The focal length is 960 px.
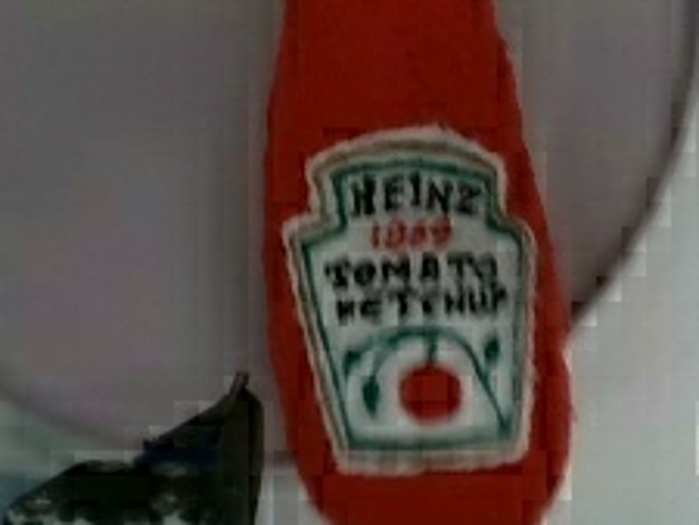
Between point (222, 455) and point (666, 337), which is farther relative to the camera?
point (666, 337)

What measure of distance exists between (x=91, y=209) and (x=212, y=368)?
5.5 centimetres

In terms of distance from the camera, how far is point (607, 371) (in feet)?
0.874

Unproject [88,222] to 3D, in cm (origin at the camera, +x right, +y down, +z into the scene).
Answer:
(-7.1, -1.1, 25.9)

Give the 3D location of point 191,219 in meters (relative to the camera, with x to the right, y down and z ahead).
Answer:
(-0.043, -0.012, 0.261)

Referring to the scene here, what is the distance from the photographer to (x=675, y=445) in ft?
0.876

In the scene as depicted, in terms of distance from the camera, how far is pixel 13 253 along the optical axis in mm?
258

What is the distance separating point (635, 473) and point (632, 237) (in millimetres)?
64

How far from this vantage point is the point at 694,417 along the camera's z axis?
0.878 feet

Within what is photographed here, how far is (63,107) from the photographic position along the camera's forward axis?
0.258 meters

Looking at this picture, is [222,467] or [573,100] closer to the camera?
[222,467]

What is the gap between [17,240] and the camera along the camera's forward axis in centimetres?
25.8

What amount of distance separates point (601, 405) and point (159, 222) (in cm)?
13.0

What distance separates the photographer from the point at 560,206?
266 millimetres

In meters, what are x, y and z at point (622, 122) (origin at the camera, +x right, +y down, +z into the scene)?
(0.075, -0.039, 0.268)

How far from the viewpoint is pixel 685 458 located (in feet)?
0.876

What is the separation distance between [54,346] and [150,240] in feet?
0.127

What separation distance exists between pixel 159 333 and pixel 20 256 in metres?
0.044

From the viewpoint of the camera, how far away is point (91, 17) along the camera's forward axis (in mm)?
258

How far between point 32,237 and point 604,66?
164mm
